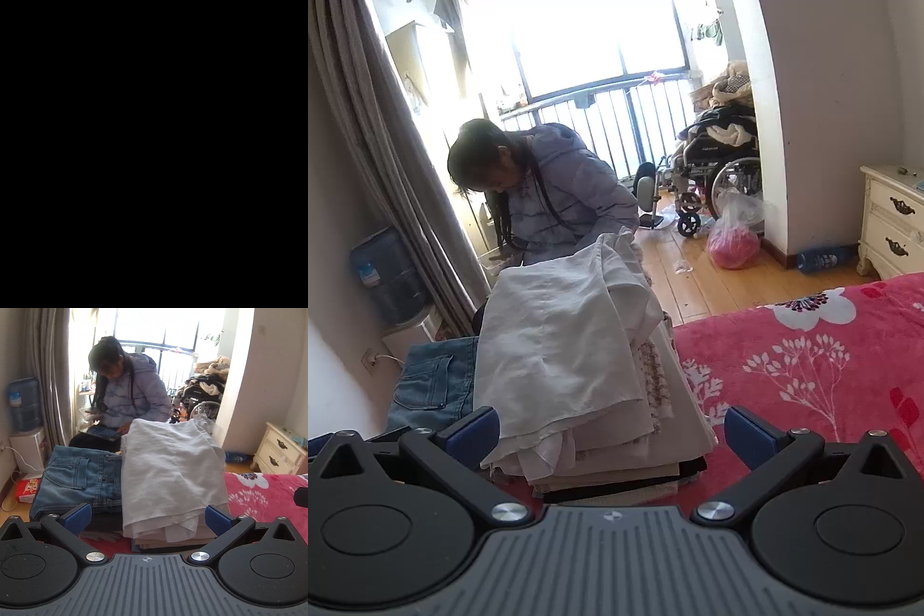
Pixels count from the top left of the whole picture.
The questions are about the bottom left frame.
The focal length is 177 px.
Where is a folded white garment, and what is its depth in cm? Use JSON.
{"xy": [171, 469], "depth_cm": 31.8}
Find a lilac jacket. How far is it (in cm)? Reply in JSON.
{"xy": [128, 398], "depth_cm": 93.5}
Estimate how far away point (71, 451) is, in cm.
42.8
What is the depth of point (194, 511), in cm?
26.8
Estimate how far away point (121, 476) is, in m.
0.400
